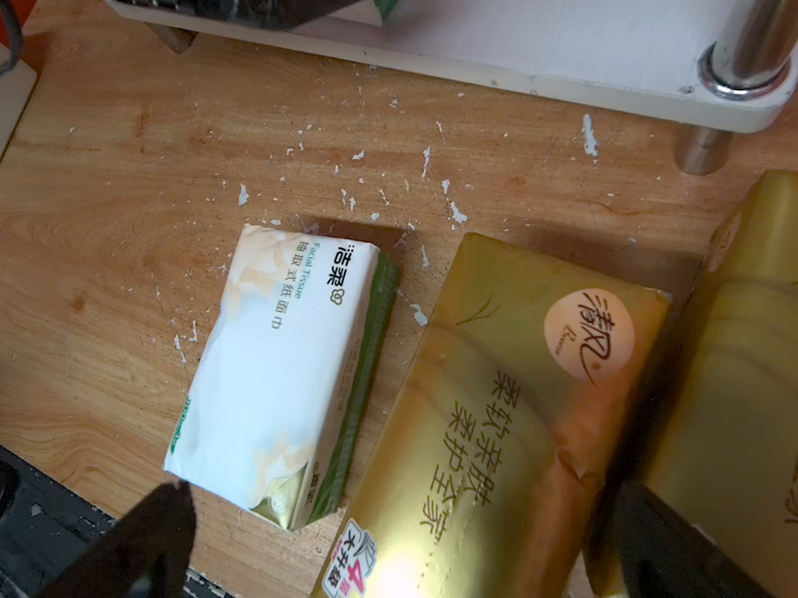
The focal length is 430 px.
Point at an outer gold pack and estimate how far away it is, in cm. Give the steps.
Position in the image: (458, 542)
Endpoints: (385, 429), (594, 502)
Apparent size = √((594 - 385)² + (502 - 429)²) = 221 px
Physical size ≈ 7.8 cm
Distance from the camera = focal length × physical size / apparent size = 430 × 7.8 / 221 = 15.2 cm
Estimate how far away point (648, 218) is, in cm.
23.3
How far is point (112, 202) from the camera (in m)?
0.40
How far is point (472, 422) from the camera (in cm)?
15.6
